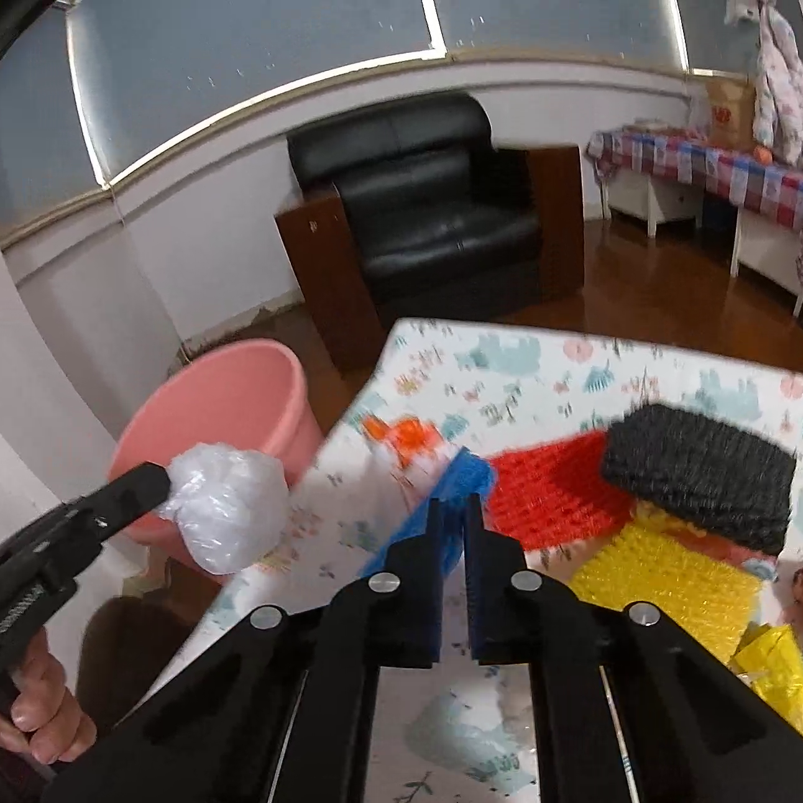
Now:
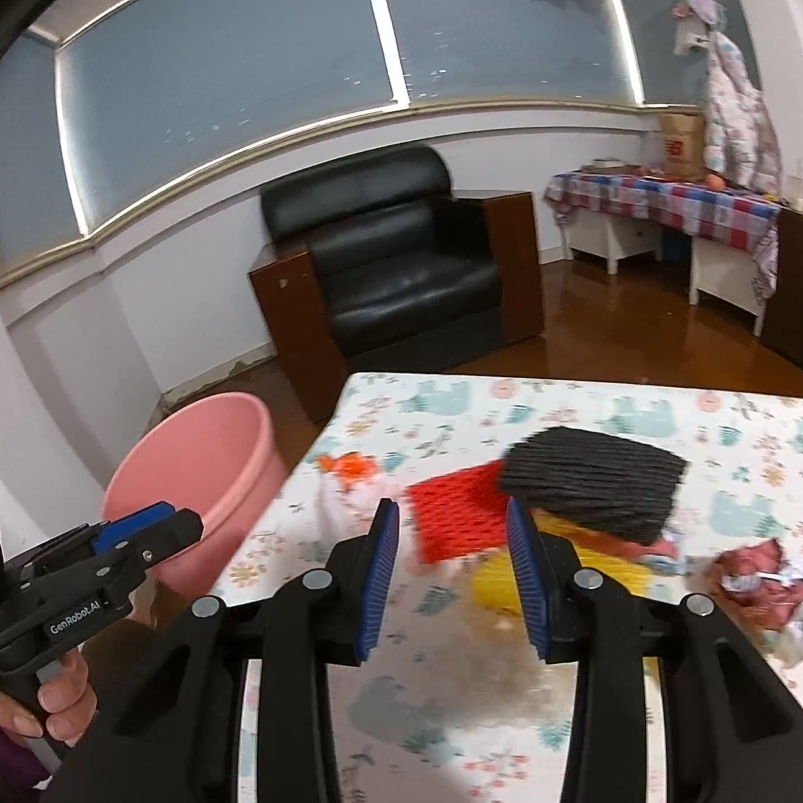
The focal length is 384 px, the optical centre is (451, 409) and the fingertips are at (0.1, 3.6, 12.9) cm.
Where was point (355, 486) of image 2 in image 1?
[411, 459]
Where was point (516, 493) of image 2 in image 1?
[622, 482]
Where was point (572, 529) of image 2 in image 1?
[678, 528]
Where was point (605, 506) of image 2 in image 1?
[719, 503]
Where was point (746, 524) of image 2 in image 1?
out of view
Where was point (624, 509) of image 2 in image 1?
[739, 508]
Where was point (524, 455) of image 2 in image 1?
[627, 437]
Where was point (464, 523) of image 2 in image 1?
[548, 512]
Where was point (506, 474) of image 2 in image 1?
[610, 459]
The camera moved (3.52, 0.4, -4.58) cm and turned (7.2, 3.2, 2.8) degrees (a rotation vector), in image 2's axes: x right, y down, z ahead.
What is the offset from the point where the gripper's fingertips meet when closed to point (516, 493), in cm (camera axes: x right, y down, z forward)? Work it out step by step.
In image 1: (622, 482)
Lens distortion: too large to triangulate
Depth ~ 19.5 cm
Right of the camera ~ 3.4 cm
Down from the camera ~ 4.4 cm
From the fingertips = (right, down, depth) - fingertips = (3.4, 4.4, 19.5) - (0.1, 3.6, 12.9) = (3.3, 0.8, 6.6) cm
Between the fingers? no
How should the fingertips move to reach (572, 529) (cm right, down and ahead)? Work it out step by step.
In image 1: (678, 528)
Lens distortion: too large to triangulate
Depth ~ 19.3 cm
Right of the camera ~ 6.5 cm
Down from the camera ~ 6.5 cm
From the fingertips = (right, down, depth) - fingertips = (6.5, 6.5, 19.3) - (0.1, 3.6, 12.9) = (6.4, 2.9, 6.4) cm
Between the fingers? no
